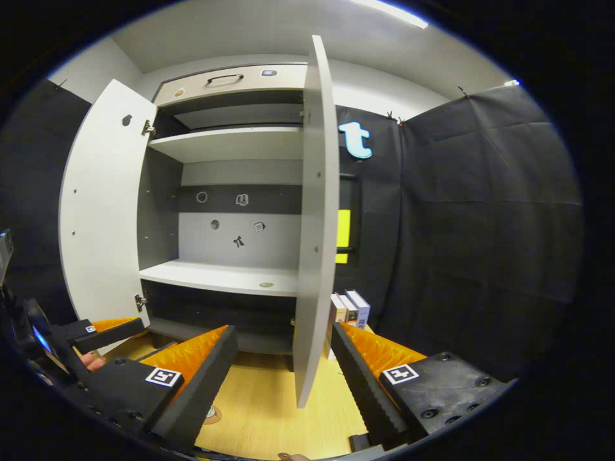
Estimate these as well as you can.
What's the depth of the spot at (159,178) in this frame?
About 20.8 in from the camera.
Which of these two is further from the camera: the spot at (403,321), the spot at (441,258)?
The farther one is the spot at (403,321).
which one closer to camera, the spot at (372,255) or the spot at (180,102)?
The spot at (180,102) is the nearer one.
Where along the depth axis is the spot at (150,164), counting from the camera?
I'd estimate 18.3 in.
depth from camera for the spot at (355,279)
Maybe 42.8 in.
